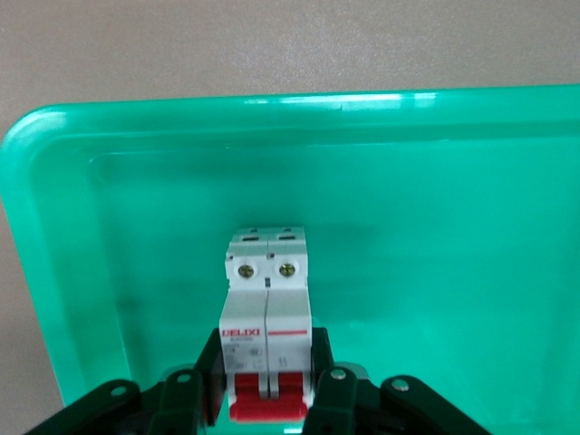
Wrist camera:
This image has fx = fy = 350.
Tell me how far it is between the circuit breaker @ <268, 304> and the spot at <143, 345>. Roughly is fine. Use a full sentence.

The estimated distance from the spot at <143, 345> to the circuit breaker @ <268, 304> is 11 cm.

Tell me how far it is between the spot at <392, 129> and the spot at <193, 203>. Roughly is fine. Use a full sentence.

The estimated distance from the spot at <193, 203> to the spot at <392, 129> is 11 cm.

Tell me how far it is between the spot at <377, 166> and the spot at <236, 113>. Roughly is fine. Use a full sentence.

The estimated distance from the spot at <236, 113> to the spot at <377, 166> is 8 cm.

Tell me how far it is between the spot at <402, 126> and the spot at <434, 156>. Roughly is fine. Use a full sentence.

The estimated distance from the spot at <434, 156> to the spot at <402, 126> is 4 cm.

